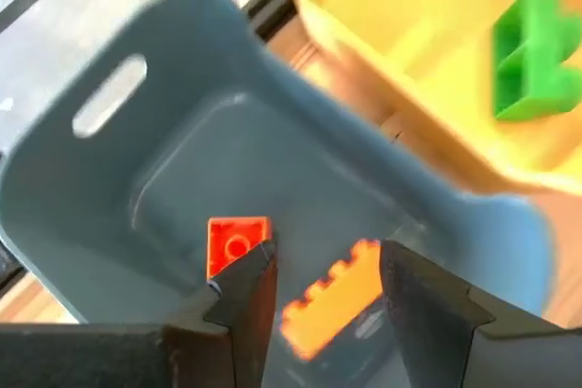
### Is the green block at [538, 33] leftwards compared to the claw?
nope

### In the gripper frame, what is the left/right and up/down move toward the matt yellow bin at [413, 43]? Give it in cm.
6.1 centimeters right, 7.2 centimeters up

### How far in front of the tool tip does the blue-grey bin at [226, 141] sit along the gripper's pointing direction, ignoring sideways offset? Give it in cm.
12.3 centimeters

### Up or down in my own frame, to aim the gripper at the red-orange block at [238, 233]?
down

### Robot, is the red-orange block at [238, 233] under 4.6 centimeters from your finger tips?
nope

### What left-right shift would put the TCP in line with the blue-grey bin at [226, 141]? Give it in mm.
58 millimeters left

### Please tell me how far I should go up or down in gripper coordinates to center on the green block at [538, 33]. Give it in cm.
7.4 centimeters up

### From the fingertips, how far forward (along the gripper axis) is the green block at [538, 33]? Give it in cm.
10.7 centimeters

